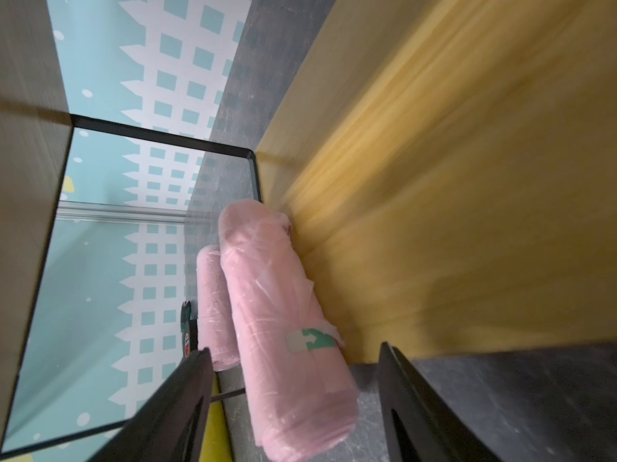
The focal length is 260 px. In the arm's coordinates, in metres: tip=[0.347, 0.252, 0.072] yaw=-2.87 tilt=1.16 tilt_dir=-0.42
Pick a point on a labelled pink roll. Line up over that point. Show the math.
Labelled pink roll: at (300, 385)
Where the gripper would land: (389, 351)
Gap right in the image ≈ -0.018 m
Gap up in the image ≈ -0.014 m
Image right, in the arm's axes = (cos(yaw), sin(yaw)) = (cos(-2.87), sin(-2.87)) = (-0.963, -0.268)
Image up, in the arm's axes = (-sin(yaw), cos(yaw)) = (0.268, -0.963)
Move = gap right * image right + gap up * image up = -0.018 * (-0.963, -0.268) + (-0.014) * (0.268, -0.963) = (0.014, 0.018) m
New position = tip + move = (0.347, 0.252) + (0.014, 0.018) = (0.361, 0.270) m
Length of the move = sqrt(0.014^2 + 0.018^2) = 0.023 m
Lined up already (within 0.02 m)? 0.023 >= 0.02, so no
